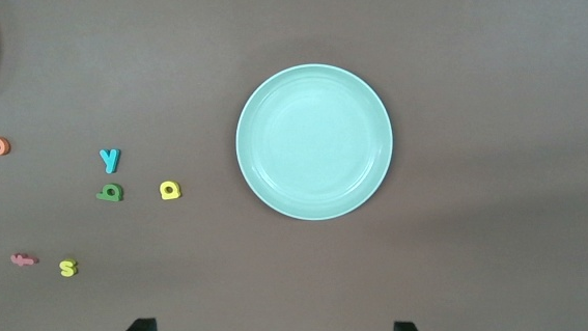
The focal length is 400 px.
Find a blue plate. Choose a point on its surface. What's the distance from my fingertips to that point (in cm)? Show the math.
Where the fingertips would meet: at (279, 330), depth ≈ 16.4 cm
Blue plate: at (313, 133), depth ≈ 52.6 cm
Ahead = object depth - fingertip depth = 52.6 - 16.4 = 36.2 cm
Right of the fingertips ≈ 2.2 cm
Down from the fingertips ≈ -12.6 cm
Straight-line distance = sqrt(ahead^2 + right^2 + down^2) = sqrt(36.2^2 + 2.2^2 + (-12.6)^2) = 38.4 cm
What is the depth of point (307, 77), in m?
0.502
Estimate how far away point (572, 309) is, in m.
0.569
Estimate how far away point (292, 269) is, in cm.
57.5
